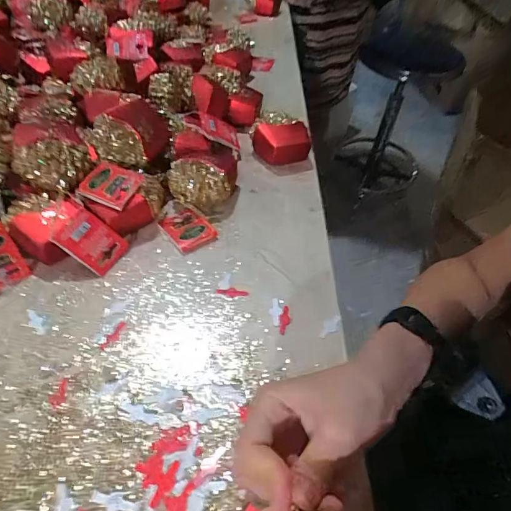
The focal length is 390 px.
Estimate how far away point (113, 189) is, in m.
0.402
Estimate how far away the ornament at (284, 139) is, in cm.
52.8
